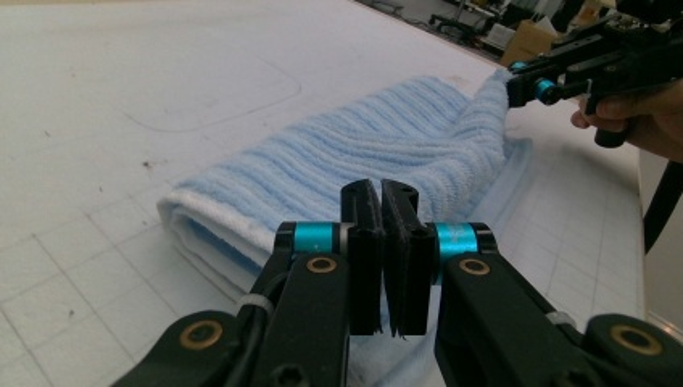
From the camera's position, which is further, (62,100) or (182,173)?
(62,100)

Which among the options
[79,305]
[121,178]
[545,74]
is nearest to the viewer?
[79,305]

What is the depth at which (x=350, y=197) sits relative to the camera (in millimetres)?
99

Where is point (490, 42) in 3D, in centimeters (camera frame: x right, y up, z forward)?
(130.0, 131.9, 304.0)

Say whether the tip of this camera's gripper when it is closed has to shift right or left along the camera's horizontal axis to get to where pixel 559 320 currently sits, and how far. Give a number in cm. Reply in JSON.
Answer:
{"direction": "right", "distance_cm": 2.7}

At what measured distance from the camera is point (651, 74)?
9.56 inches

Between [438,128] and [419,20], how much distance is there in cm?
350.3

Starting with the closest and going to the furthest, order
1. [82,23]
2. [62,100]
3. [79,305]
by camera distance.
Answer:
[79,305], [62,100], [82,23]

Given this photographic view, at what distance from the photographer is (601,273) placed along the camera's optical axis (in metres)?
0.218

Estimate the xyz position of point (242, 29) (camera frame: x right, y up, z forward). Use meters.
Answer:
(-0.109, 0.180, 0.382)

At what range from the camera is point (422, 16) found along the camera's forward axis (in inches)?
133.85

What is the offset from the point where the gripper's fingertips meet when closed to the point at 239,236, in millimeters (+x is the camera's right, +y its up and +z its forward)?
(-46, -13, 13)

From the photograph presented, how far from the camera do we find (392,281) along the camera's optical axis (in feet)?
0.272

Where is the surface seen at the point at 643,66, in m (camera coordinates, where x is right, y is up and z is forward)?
(0.210, 0.088, 0.241)

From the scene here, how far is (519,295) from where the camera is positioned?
62 mm

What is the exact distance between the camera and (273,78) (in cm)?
31.1

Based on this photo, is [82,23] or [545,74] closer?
[545,74]

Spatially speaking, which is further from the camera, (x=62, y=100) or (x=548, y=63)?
(x=548, y=63)

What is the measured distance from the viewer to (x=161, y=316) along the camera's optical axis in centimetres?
13.3

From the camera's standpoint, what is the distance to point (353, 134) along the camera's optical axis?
0.753ft

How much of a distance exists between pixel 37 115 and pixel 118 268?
5.00 inches

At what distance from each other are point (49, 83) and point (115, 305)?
183mm

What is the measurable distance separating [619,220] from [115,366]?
0.337m

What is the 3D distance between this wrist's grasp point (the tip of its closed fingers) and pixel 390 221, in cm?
2.5

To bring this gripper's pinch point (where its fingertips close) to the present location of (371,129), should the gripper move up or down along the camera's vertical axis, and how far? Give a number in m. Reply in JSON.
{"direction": "up", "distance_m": 0.046}

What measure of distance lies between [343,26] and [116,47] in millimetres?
294
